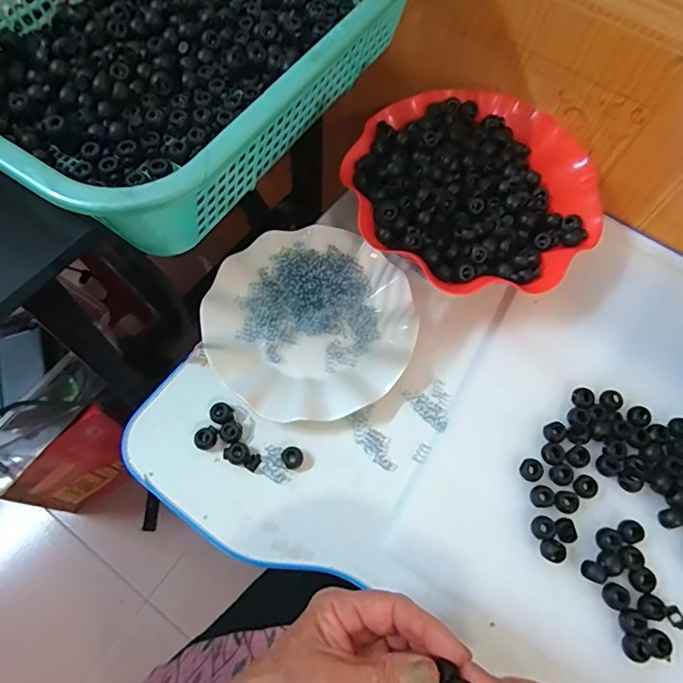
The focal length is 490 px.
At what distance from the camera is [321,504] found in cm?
38.6

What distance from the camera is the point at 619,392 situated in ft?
1.374

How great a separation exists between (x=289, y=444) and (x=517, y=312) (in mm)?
242

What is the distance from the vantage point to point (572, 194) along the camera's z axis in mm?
462

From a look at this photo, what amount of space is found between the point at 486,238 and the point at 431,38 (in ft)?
0.760

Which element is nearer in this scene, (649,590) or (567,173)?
(649,590)

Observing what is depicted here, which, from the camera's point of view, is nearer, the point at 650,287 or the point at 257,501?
the point at 257,501

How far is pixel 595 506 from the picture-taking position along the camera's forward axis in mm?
381

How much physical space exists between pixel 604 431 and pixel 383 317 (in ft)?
0.673

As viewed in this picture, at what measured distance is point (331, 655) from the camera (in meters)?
0.266

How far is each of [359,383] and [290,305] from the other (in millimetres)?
96

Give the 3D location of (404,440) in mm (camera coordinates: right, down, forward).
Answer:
(53, 83, 410)

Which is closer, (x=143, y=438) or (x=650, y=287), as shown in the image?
(x=143, y=438)

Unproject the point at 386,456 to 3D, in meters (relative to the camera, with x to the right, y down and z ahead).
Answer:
(0.037, 0.094, 0.403)

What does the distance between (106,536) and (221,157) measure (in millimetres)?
951

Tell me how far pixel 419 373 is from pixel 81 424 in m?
0.546

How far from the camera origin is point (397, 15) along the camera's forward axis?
0.421 metres

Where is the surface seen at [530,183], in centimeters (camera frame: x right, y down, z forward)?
(18.4, -15.4, 47.4)

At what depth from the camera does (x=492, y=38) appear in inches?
18.11

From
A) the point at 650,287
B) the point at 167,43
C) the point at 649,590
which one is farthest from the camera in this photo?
the point at 650,287

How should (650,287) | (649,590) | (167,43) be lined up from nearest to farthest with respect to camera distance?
(649,590)
(167,43)
(650,287)

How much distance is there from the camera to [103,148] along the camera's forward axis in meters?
0.375

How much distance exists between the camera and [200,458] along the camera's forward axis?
39.3 centimetres
